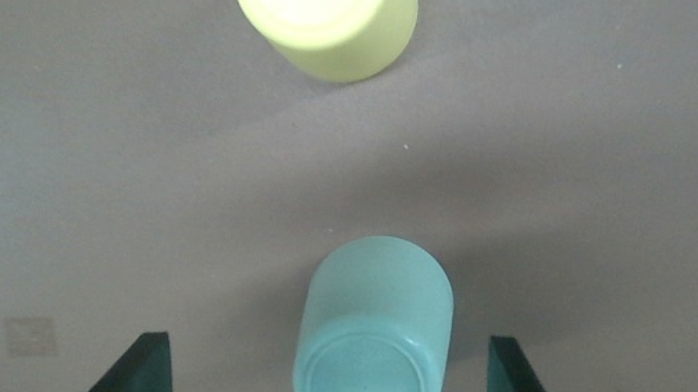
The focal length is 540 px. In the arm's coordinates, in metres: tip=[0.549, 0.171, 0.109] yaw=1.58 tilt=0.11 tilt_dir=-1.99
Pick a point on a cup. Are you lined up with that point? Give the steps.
Cup: pixel (373, 345)
Going straight down, the gripper lands at: (355, 294)
Offset right in the picture ≈ 0.009 m
Offset up in the picture ≈ -0.013 m
Picture right, in the arm's axes = (cos(yaw), sin(yaw)) = (cos(1.58), sin(1.58)) = (-0.009, 1.000)
Picture up, in the arm's axes = (-sin(yaw), cos(yaw)) = (-1.000, -0.009)
Move = offset right × picture right + offset up × picture up = 0.009 × (-0.009, 1.000) + (-0.013) × (-1.000, -0.009) = (0.013, 0.009) m
Goal = tip + move = (0.549, 0.171) + (0.013, 0.009) = (0.562, 0.180) m
Distance to move = √(0.013² + 0.009²) = 0.016 m
Lined up (within 0.02 m)? 0.016 < 0.02, so yes
